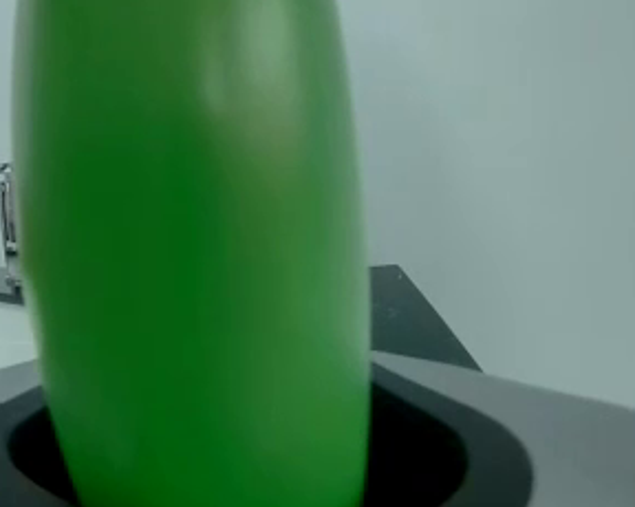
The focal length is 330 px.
Q1. What's the 3D distance the spot at 446,106 to the spot at 508,14?
(A) 23.3 cm
(B) 10.5 cm
(C) 15.6 cm
A1. (C)

Q2. Camera-to-spot at 508,14 range?
(A) 67.3 cm
(B) 34.3 cm
(C) 132.2 cm
(D) 259.8 cm
A2. (B)

Q3. From the camera, how far is the spot at 461,82?
(A) 36.3 cm
(B) 20.7 cm
(C) 11.8 cm
(D) 63.8 cm
A3. (A)

